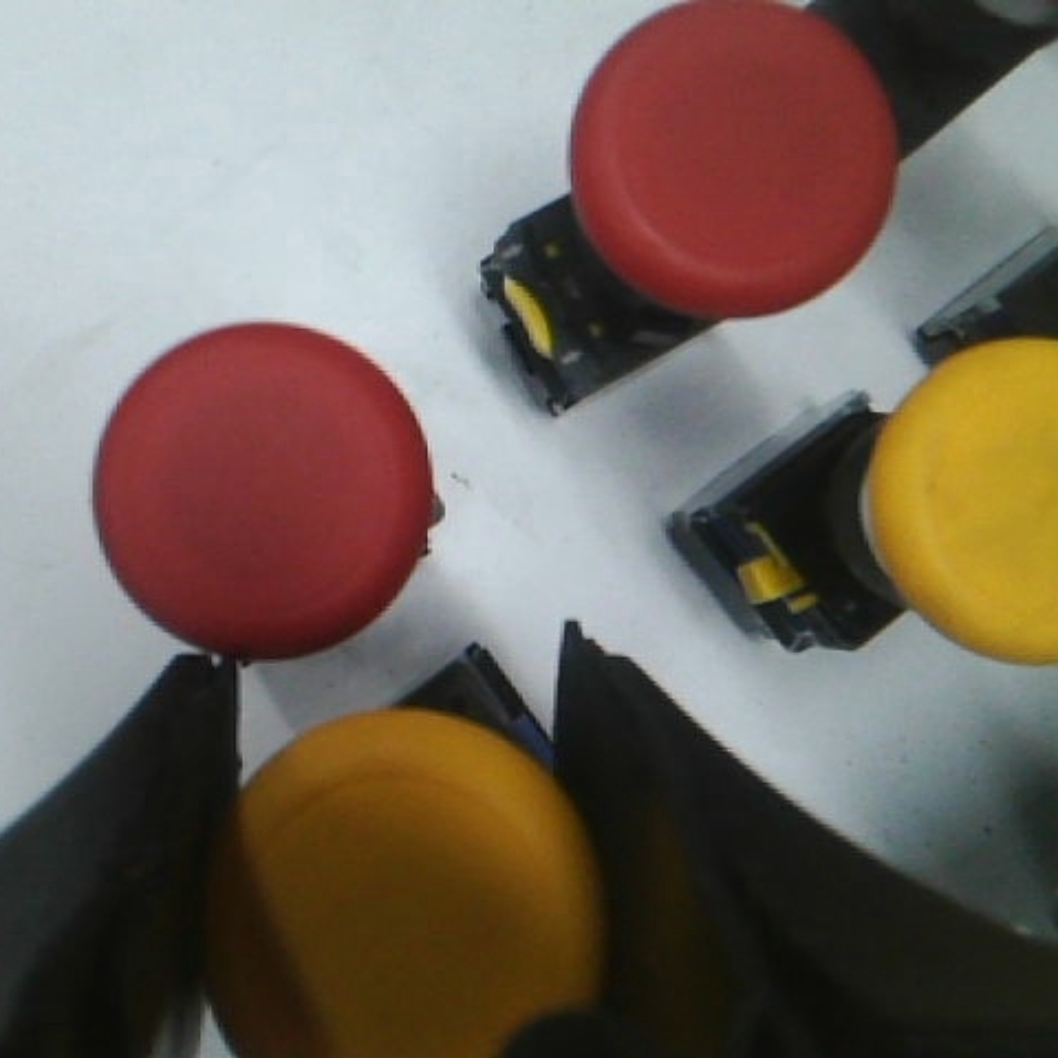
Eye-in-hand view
- The arm nudges the yellow button seen at (981, 479) directly toward the red button seen at (263, 479). In which image direction does the yellow button seen at (981, 479) move, right or left?
- left
- Suppose the red button seen at (263, 479) gets flicked horizontally so it crosses the whole picture before leaving. Does it go left or right?
- right
